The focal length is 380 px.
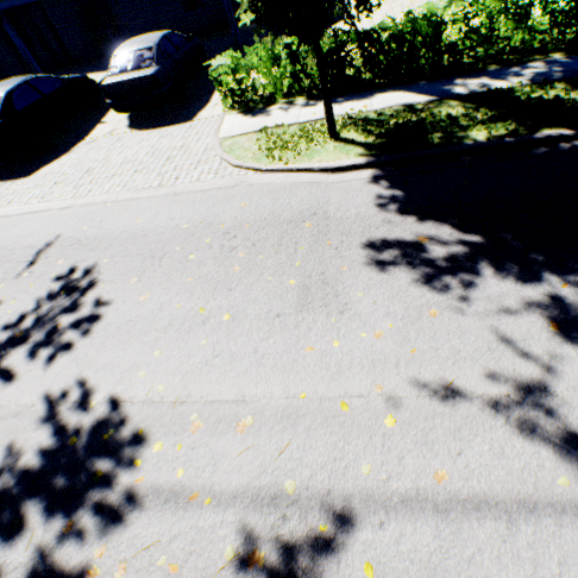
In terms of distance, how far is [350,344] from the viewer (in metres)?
4.37

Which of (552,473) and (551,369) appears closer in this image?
(552,473)

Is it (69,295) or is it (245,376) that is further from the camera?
(69,295)

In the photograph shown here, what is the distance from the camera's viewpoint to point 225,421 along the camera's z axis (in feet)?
13.5

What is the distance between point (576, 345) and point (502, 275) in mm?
1098

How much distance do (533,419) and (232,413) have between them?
2891 mm

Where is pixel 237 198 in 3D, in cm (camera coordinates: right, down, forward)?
(-94, -170, 699)

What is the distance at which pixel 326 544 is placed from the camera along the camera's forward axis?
321cm

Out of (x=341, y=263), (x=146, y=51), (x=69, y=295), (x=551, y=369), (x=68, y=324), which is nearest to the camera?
(x=551, y=369)

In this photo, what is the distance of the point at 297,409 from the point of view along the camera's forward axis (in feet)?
13.2

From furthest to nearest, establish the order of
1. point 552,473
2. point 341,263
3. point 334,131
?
point 334,131
point 341,263
point 552,473

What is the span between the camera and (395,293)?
185 inches

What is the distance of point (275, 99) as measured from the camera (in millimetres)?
9654

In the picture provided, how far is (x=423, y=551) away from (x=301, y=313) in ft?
8.69

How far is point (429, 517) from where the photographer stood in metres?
3.13

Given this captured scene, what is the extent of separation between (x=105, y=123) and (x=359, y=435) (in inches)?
475

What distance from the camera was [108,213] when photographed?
25.2ft

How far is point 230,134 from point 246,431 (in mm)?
7001

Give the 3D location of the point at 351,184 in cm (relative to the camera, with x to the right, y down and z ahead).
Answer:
(110, -183, 648)

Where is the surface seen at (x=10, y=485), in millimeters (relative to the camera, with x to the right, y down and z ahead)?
(-2878, 2020, 4276)

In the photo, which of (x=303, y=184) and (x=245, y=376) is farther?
(x=303, y=184)

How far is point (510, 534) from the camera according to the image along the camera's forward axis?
292 centimetres

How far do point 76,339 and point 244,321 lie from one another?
243 cm
